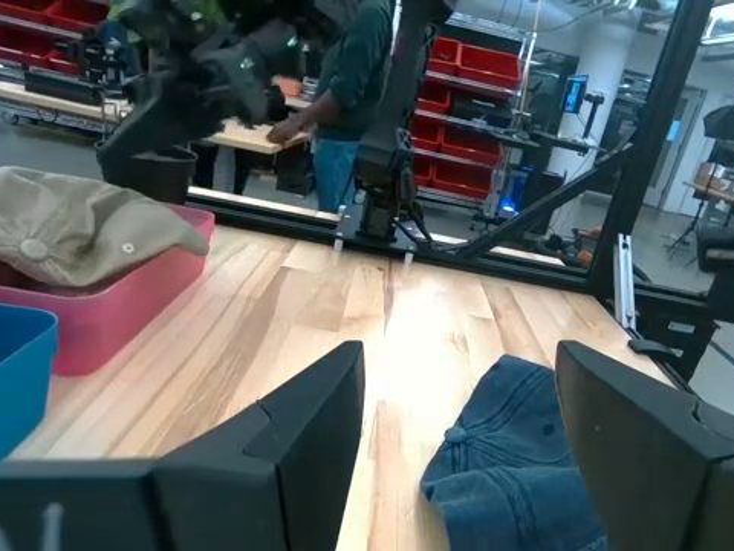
Q: Please identify which of point column 560, row 469 and point column 83, row 309 is nearest the camera.
A: point column 560, row 469
Q: is point column 661, row 406 behind point column 205, row 198 depth-wise
A: no
Q: What's the range from the camera to point column 539, row 319? Use inches. Number only.
A: 25.9
